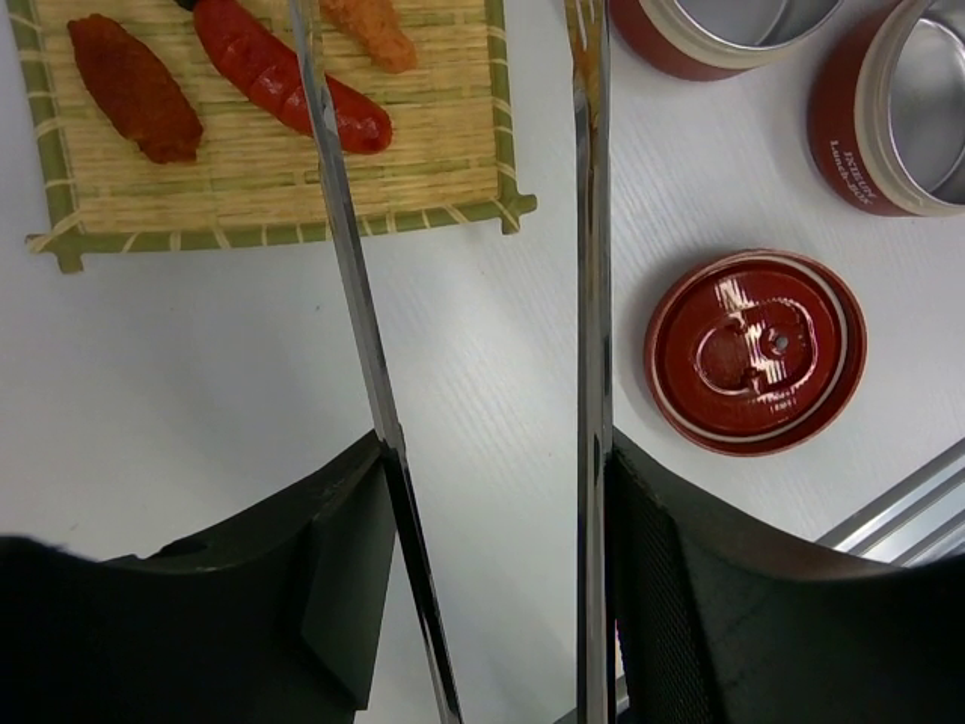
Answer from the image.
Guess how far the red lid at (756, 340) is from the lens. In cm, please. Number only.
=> 33.1
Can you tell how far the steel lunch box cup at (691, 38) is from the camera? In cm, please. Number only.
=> 26.5
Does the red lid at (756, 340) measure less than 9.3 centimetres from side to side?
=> no
